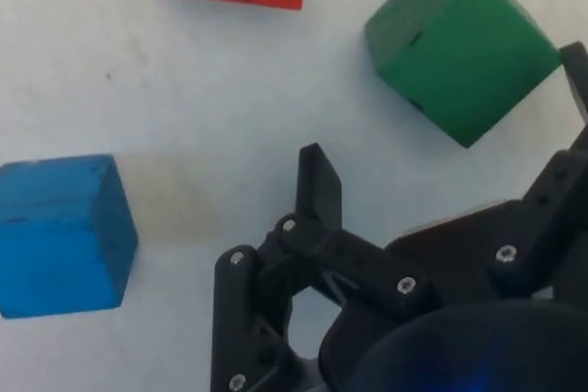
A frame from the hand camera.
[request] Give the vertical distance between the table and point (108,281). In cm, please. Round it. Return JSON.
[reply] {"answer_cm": 5}
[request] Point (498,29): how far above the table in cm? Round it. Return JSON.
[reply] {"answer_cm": 5}
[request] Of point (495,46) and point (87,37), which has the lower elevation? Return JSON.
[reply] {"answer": "point (87,37)"}
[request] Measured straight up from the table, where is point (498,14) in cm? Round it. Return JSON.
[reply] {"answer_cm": 5}
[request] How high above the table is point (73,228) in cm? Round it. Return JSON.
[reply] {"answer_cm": 5}
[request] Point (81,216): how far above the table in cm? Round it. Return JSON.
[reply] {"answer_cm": 5}
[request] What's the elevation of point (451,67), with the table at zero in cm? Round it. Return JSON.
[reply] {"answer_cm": 5}
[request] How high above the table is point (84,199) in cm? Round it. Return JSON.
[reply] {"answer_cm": 4}
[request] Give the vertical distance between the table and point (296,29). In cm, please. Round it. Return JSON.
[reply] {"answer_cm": 0}
